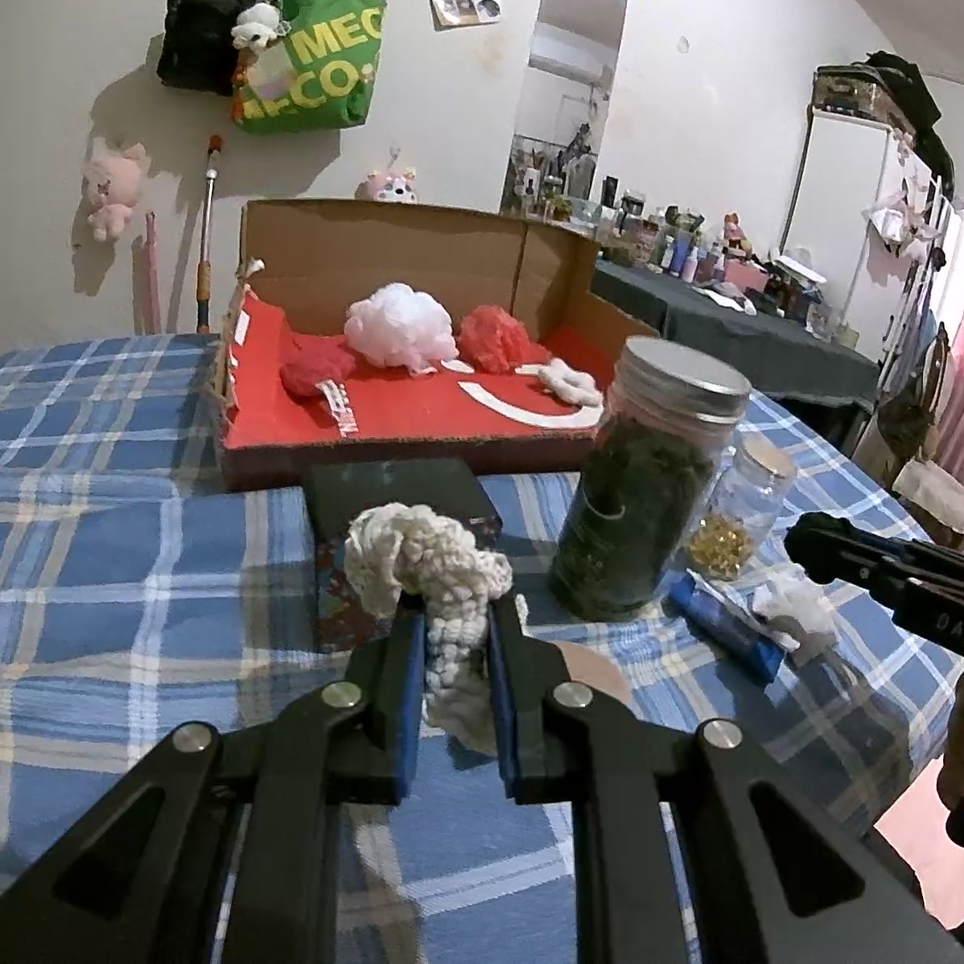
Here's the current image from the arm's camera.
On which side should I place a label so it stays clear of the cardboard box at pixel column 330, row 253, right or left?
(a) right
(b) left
(a) right
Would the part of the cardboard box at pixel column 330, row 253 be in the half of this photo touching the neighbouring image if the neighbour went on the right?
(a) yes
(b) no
(b) no
